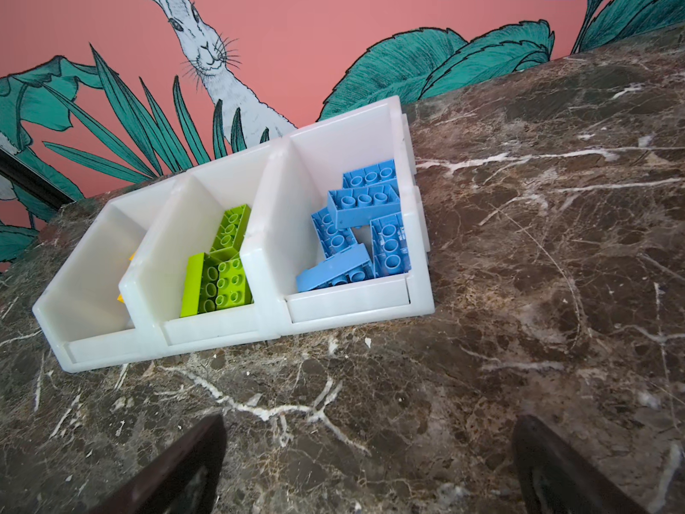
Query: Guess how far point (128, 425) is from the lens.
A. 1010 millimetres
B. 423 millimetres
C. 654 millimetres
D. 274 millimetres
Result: D. 274 millimetres
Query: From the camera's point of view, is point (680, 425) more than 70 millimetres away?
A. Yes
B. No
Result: A. Yes
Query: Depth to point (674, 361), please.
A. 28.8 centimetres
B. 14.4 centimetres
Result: B. 14.4 centimetres
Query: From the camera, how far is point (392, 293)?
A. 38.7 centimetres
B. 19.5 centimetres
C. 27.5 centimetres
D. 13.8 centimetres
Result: B. 19.5 centimetres
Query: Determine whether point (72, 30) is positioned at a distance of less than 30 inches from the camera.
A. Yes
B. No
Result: A. Yes
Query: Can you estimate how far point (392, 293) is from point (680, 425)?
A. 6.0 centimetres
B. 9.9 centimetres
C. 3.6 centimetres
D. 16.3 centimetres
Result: D. 16.3 centimetres
